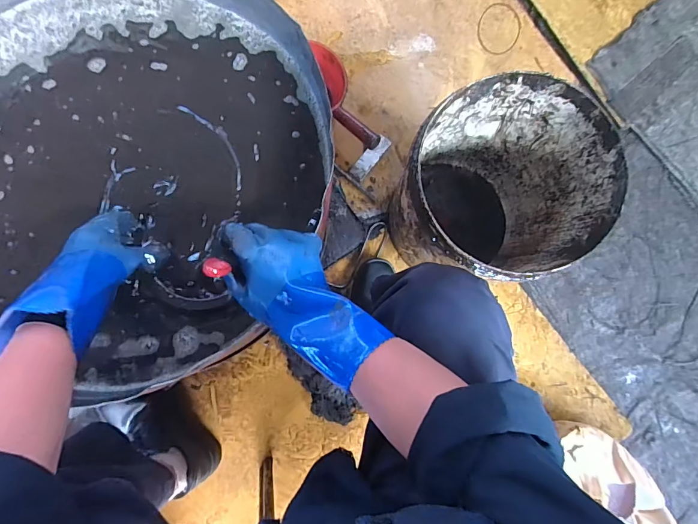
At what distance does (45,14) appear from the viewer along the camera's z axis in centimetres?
51.1

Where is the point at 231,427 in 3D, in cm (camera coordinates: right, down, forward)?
(-22.7, 32.1, 75.6)

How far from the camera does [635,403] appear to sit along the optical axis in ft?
2.455

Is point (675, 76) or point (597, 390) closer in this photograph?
point (597, 390)

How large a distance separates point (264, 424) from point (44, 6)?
0.738m

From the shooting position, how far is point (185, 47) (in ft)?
1.744

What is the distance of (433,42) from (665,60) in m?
0.535

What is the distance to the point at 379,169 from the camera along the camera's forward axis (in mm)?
846

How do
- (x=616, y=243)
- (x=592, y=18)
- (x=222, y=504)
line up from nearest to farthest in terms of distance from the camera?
(x=222, y=504) → (x=616, y=243) → (x=592, y=18)

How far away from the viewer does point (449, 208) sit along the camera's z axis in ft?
2.798

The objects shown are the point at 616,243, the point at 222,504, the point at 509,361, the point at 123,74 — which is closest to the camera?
the point at 509,361

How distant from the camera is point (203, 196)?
51.5cm

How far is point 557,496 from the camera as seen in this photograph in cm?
22.9

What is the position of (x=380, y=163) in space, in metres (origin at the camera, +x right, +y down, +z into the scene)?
(0.068, -0.213, 0.847)

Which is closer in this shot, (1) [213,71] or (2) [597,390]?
(1) [213,71]

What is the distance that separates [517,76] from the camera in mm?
564

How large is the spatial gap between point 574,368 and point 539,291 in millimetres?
160

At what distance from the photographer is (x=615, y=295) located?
79.3 cm

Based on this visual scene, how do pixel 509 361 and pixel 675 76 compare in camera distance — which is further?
pixel 675 76

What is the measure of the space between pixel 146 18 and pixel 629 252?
3.123ft

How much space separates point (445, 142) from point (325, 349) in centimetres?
52.5

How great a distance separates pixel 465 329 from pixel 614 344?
0.598 meters

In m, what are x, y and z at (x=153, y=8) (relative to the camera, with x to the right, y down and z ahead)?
(-0.266, -0.345, 0.532)
